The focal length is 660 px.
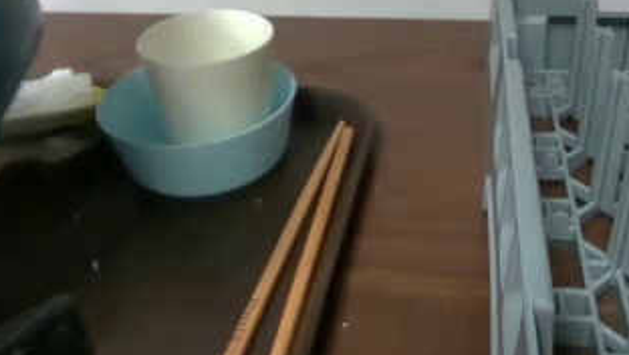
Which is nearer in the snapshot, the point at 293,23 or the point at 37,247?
the point at 37,247

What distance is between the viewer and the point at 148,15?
2.154 feet

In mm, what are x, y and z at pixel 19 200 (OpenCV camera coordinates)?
(-174, 12, 418)

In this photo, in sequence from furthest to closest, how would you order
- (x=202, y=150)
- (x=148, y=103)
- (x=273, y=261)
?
1. (x=148, y=103)
2. (x=202, y=150)
3. (x=273, y=261)

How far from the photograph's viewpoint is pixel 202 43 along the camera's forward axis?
15.89 inches

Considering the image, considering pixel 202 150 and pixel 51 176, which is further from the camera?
pixel 51 176

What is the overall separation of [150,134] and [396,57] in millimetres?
216

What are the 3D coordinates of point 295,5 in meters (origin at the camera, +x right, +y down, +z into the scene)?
(-0.018, -0.165, 0.621)

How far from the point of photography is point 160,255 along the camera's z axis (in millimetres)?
364

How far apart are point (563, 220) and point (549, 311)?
163 mm

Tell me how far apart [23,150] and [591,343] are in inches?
14.42

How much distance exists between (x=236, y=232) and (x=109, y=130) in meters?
0.101

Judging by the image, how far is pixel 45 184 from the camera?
429 millimetres

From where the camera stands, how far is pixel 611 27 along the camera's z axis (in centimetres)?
43.4

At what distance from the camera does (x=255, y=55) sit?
14.23 inches

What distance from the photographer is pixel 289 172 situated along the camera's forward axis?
16.31 inches

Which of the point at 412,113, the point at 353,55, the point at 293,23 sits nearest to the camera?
the point at 412,113

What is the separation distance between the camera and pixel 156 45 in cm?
38.9

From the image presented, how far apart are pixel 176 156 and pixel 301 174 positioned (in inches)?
3.09

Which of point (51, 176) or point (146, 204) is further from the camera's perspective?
point (51, 176)

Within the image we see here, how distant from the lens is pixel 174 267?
0.356 metres

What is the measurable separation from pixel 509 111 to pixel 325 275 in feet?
0.417

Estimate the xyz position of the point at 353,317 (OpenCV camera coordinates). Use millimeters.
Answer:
(20, 66, 320)
